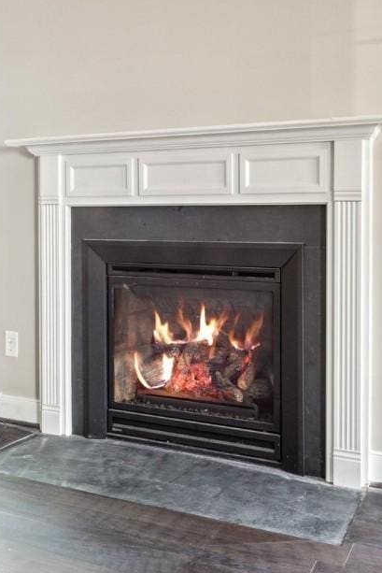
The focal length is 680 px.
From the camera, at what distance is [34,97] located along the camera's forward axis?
308 cm

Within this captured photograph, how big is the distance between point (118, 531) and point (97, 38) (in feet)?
6.51

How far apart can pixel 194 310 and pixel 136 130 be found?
2.61 ft

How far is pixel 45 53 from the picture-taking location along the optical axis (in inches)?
119

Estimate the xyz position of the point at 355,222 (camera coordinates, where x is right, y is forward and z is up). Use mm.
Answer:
(585, 2404, 230)

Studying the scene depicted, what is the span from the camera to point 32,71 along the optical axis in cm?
307

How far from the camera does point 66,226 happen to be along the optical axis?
301 centimetres

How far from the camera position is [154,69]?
9.11 ft

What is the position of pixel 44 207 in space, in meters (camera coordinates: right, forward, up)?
(-0.66, 3.03, 0.35)

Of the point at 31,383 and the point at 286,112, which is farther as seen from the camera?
the point at 31,383

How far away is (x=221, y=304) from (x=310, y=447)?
65 cm

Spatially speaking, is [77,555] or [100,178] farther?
[100,178]

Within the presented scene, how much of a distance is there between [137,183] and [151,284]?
0.42 m

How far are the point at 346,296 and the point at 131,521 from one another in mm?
1059

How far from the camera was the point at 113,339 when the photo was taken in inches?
117

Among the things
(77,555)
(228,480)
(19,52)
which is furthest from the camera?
(19,52)

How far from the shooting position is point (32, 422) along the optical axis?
320 centimetres

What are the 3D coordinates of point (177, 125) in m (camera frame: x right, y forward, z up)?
(-0.05, 2.75, 0.66)

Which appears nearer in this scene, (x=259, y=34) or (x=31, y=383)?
(x=259, y=34)

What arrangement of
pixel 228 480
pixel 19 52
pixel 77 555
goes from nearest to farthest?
pixel 77 555, pixel 228 480, pixel 19 52

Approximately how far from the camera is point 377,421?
249 cm

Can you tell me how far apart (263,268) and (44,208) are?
107 centimetres

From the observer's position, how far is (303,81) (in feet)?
8.23
